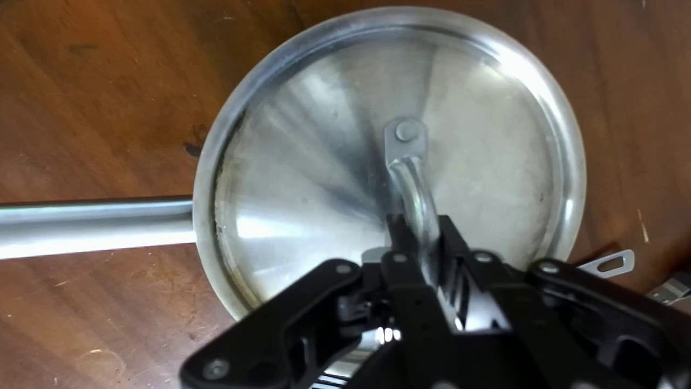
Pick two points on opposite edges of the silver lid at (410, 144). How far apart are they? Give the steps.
Physical size ≈ 17.3 cm
Endpoints: (194, 183), (574, 116)
Size in the image = √((574 - 194)² + (183 - 116)²) = 386 px
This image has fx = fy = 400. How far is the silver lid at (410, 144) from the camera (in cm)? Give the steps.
Depth = focal length × physical size / size in the image = 400 × 17.3 / 386 = 17.9 cm
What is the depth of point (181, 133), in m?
0.253
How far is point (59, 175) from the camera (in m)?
0.248
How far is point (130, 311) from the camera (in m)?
0.290
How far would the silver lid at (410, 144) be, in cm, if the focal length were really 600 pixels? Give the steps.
Depth = focal length × physical size / size in the image = 600 × 17.3 / 386 = 26.9 cm
